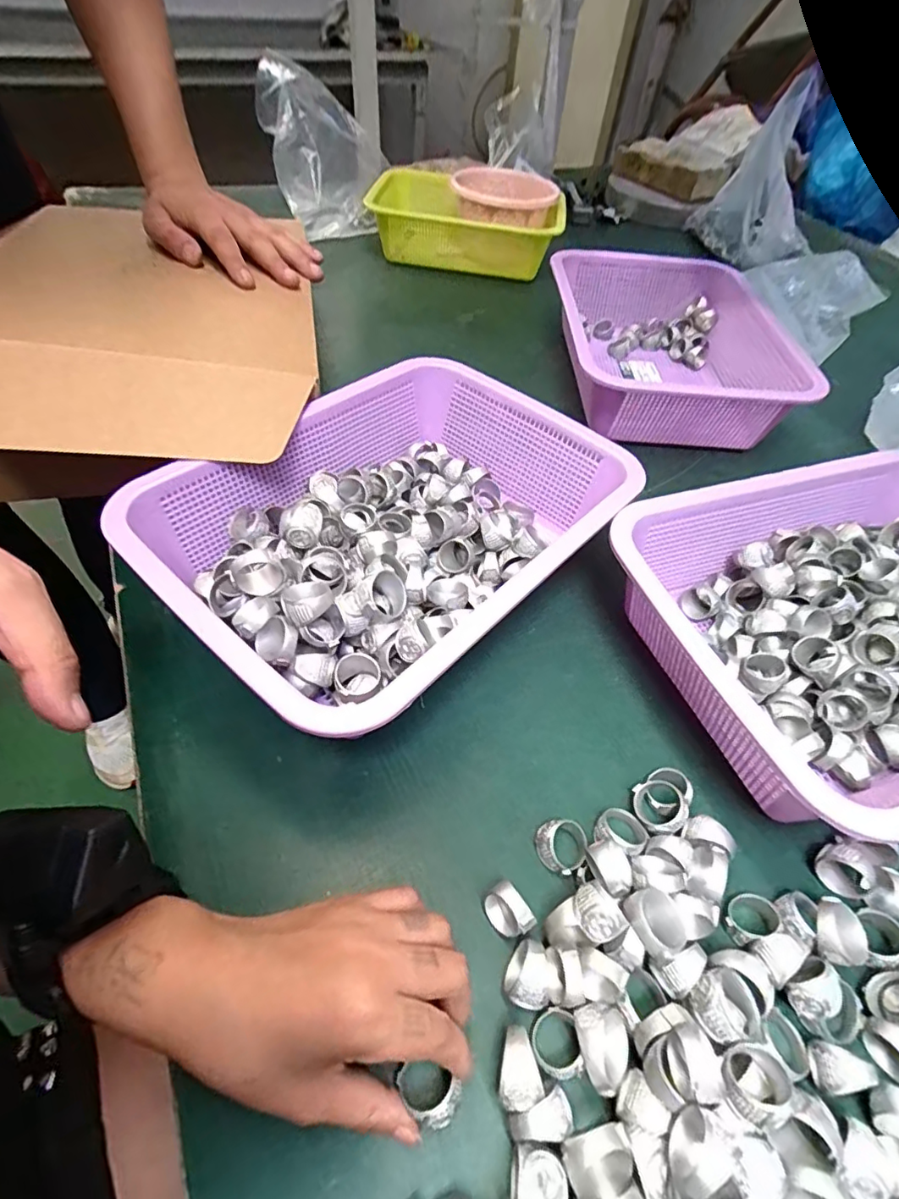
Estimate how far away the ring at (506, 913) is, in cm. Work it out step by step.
Edges: (491, 889), (524, 936)
True size ≈ 2.8 cm
Size in pixels = √((524 − 491)² + (936 − 889)²) = 57 px
Focal length ≈ 560 px
Depth = focal length × true size / size in pixels = 560 × 2.8 / 57 = 27.5 cm
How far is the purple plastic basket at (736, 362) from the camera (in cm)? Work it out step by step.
Edges: (574, 377), (827, 379)
True size ≈ 27.5 cm
Size in pixels = √((827 − 574)² + (379 − 377)²) = 253 px
Depth = focal length × true size / size in pixels = 560 × 27.5 / 253 = 60.9 cm
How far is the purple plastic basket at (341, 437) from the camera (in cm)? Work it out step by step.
Edges: (218, 659), (515, 388)
True size ≈ 28.2 cm
Size in pixels = √((515 − 218)² + (659 − 388)²) = 402 px
Depth = focal length × true size / size in pixels = 560 × 28.2 / 402 = 39.3 cm
